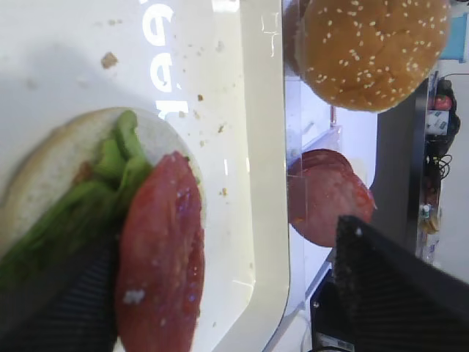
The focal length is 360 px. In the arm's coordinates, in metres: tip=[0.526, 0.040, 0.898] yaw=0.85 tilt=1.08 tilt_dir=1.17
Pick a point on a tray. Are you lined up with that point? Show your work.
Tray: at (204, 70)
Where the gripper would land if it went straight down: (190, 233)
Gap right in the picture ~ 0.060 m
Gap up in the picture ~ 0.069 m
Picture right, in the arm's axes = (cos(yaw), sin(yaw)) = (cos(0.85), sin(0.85)) = (0.660, 0.751)
Picture up, in the arm's axes = (-sin(yaw), cos(yaw)) = (-0.751, 0.660)
Move = gap right * picture right + gap up * picture up = 0.060 * (0.660, 0.751) + 0.069 * (-0.751, 0.660) = (-0.012, 0.091) m
Goal = tip + move = (0.526, 0.040) + (-0.012, 0.091) = (0.514, 0.131) m
Length of the move = sqrt((-0.012)**2 + 0.091**2) = 0.092 m
Lined up (within 0.02 m)? 0.092 >= 0.02, so no
